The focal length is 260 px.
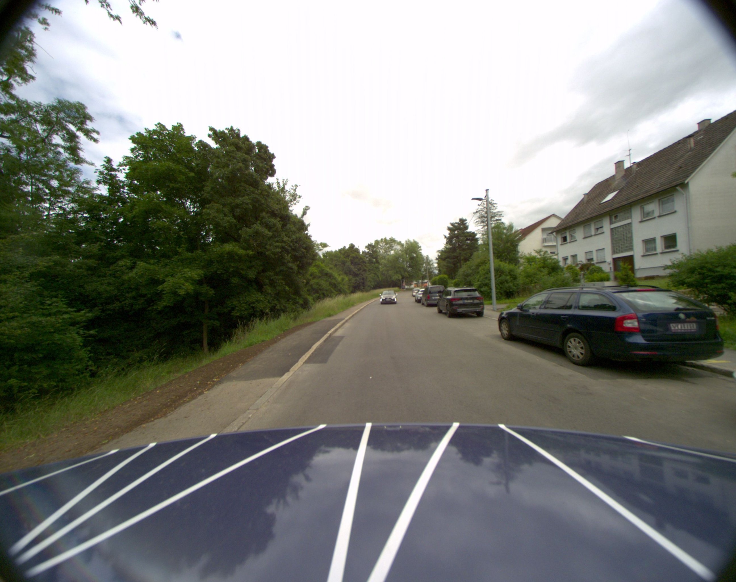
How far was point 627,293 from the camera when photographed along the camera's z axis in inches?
511

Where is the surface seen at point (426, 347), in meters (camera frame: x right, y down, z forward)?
(2.02, 1.90, 9.08)

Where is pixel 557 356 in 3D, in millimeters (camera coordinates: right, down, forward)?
(3904, 1290, 5352)

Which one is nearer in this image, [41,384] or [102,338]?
[41,384]

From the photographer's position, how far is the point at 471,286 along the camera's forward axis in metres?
28.0

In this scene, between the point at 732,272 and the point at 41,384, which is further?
the point at 41,384

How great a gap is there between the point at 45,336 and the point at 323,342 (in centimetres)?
801

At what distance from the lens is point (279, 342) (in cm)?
924

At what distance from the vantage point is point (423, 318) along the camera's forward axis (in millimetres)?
18189

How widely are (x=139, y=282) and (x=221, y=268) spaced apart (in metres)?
3.62

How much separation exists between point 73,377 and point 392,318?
15313 millimetres

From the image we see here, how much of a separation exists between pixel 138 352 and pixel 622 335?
18656 mm

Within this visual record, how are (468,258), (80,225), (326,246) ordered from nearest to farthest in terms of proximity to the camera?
(80,225) → (326,246) → (468,258)

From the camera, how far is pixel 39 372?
7.54m

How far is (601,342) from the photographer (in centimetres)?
449

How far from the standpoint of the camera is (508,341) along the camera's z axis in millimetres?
7093

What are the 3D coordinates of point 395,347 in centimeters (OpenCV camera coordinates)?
(94, 193, 923)

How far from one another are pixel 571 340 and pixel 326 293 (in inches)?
1045

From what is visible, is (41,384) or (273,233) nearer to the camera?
(41,384)

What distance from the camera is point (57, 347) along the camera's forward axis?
7667 millimetres

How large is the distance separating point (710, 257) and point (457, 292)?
3281 centimetres

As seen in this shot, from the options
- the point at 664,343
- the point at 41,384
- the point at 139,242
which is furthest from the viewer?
the point at 139,242

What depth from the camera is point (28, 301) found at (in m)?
9.14
